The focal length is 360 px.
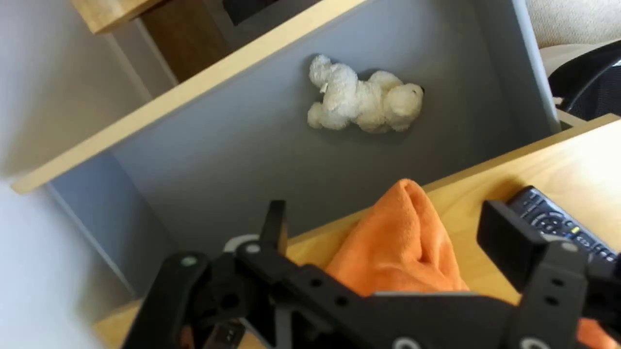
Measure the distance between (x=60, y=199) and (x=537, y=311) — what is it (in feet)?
2.38

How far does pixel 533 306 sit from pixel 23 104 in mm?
907

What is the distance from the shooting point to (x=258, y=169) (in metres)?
0.71

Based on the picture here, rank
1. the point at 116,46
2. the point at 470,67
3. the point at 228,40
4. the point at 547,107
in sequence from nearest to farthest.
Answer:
the point at 547,107, the point at 470,67, the point at 116,46, the point at 228,40

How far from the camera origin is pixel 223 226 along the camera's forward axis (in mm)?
778

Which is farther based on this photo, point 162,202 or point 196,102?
point 162,202

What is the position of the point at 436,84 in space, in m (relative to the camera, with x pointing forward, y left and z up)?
(0.601, -0.207, 0.155)

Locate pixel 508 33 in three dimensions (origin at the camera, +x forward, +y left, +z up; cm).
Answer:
(45.8, -25.0, 18.4)

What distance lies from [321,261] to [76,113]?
70.8 cm

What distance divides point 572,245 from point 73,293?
73.4 cm

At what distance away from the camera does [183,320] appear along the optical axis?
0.09 meters

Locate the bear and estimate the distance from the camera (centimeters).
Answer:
(356,100), 56.4 centimeters

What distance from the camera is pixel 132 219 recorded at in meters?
0.74

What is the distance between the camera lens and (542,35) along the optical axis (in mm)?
974

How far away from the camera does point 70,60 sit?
856 millimetres

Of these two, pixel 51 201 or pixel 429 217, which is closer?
pixel 429 217

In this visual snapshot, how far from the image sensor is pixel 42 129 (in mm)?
736

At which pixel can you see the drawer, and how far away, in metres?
(194, 87), 0.480 metres

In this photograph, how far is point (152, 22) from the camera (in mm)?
1176
